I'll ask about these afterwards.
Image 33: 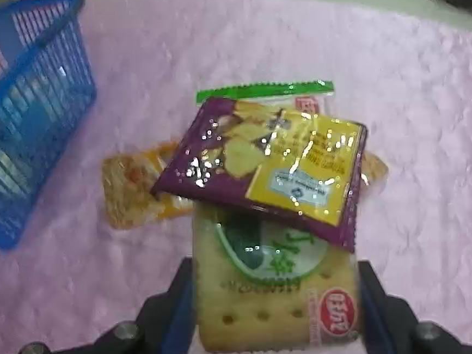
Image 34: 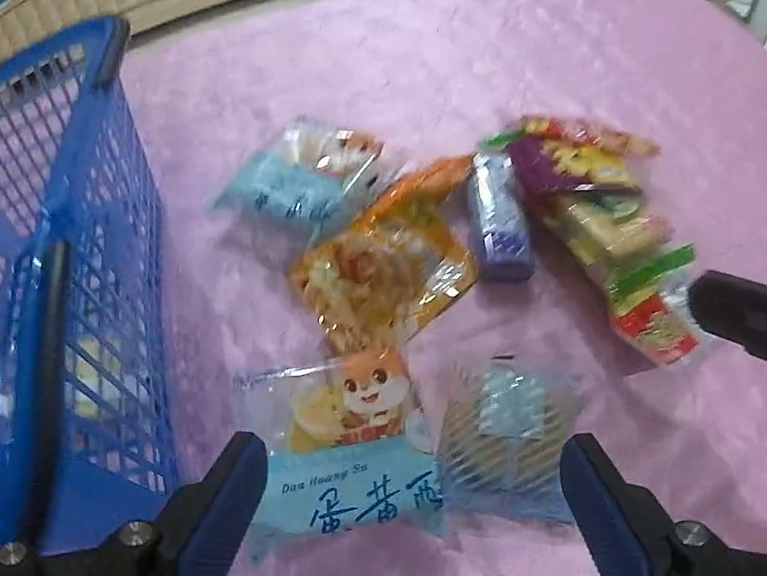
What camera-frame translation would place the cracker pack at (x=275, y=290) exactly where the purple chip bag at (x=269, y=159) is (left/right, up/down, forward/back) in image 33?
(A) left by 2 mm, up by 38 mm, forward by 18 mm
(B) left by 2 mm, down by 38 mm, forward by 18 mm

(A) left by 2 mm, up by 38 mm, forward by 18 mm

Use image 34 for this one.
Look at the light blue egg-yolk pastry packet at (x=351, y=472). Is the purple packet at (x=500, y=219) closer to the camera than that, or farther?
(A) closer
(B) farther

(B) farther

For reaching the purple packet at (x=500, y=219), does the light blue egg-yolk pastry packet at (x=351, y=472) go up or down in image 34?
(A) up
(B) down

(A) up

